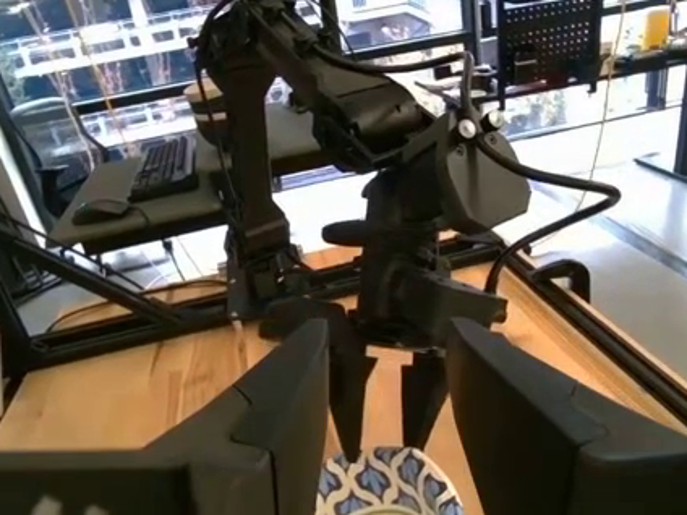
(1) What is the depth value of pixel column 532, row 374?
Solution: 8cm
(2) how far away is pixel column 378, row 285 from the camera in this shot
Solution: 38cm
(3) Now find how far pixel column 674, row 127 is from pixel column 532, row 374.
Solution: 454cm
